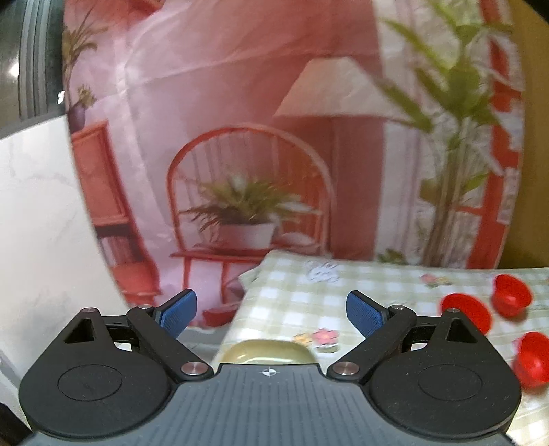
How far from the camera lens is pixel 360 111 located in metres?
0.431

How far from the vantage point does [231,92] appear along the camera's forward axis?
1.479 feet

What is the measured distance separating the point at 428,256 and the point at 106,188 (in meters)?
0.850

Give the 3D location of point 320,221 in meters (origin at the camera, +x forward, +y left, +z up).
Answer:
(0.573, -0.110, 0.014)

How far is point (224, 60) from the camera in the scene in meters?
0.421

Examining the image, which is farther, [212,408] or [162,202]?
[162,202]

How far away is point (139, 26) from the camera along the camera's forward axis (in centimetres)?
39.2

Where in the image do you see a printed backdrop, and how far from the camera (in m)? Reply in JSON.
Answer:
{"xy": [240, 137], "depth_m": 0.494}

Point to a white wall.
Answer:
(34, 223)

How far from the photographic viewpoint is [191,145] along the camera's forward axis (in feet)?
1.683

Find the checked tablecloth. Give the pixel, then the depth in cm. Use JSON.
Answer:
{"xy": [309, 302], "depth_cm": 47.0}

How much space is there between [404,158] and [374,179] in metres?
0.078

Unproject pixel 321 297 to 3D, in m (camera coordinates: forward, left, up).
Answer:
(0.478, -0.096, -0.135)

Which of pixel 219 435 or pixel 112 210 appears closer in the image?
pixel 219 435

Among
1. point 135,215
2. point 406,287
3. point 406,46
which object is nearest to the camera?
point 406,46

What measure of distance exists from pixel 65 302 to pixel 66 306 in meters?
0.015

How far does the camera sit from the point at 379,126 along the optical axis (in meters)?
0.436

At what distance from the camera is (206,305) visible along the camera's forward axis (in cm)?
72.7

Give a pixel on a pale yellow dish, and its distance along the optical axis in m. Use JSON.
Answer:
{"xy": [269, 352], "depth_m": 0.369}

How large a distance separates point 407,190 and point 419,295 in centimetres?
21.9

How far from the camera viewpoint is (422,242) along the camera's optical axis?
1.751 feet
